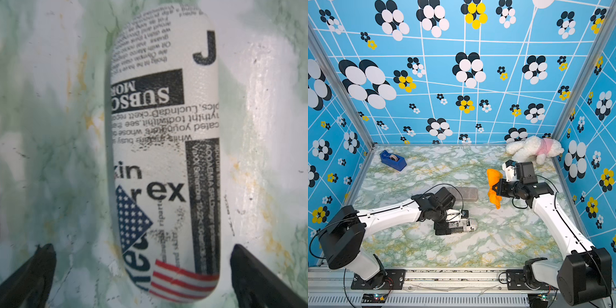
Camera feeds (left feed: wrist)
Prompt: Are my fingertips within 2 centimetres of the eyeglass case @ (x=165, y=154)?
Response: nope

